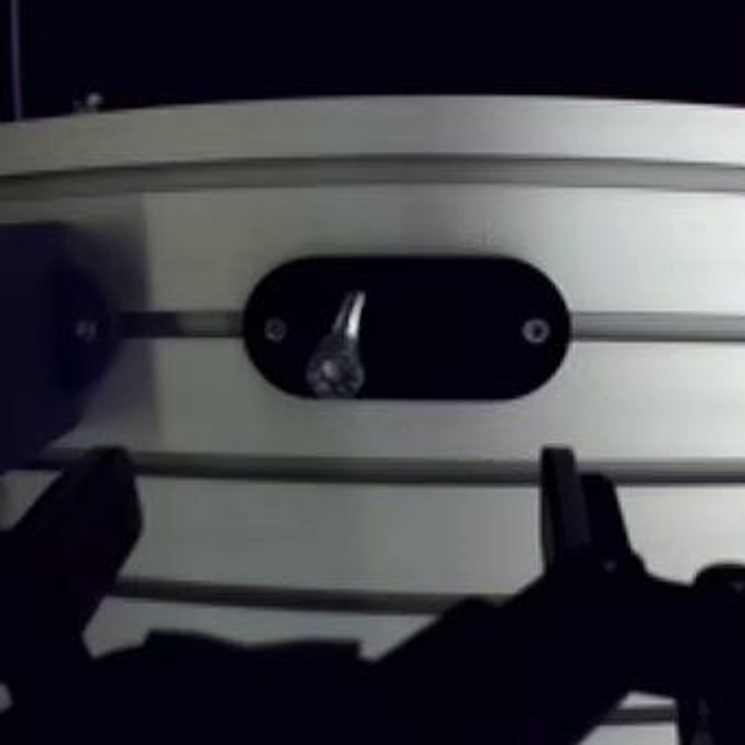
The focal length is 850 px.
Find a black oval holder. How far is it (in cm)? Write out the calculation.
Location: (466, 318)
Edges: (243, 328), (569, 328)
Size in pixels = 569 - 243 = 326 px
Physical size ≈ 10.4 cm
Distance = focal length × physical size / size in pixels = 850 × 10.4 / 326 = 27.1 cm
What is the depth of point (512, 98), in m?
0.26
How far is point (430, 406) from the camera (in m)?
0.28
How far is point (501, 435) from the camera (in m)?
0.28
